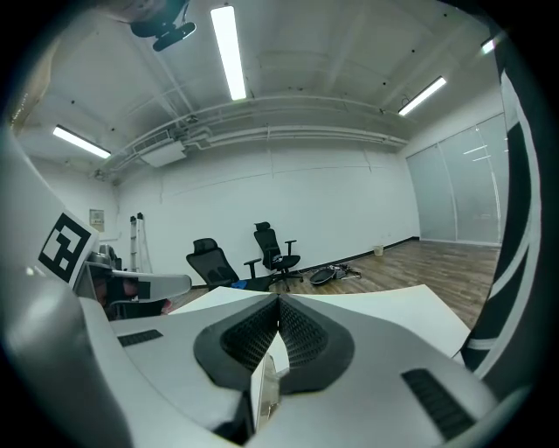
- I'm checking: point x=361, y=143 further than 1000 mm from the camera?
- Yep.
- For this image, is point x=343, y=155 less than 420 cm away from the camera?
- Yep.
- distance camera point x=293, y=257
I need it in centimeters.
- 226.8 cm.
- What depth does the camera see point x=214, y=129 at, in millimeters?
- 2163 mm.
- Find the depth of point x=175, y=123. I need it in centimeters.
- 165.6 cm.
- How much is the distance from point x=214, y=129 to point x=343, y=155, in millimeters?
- 2938 mm.
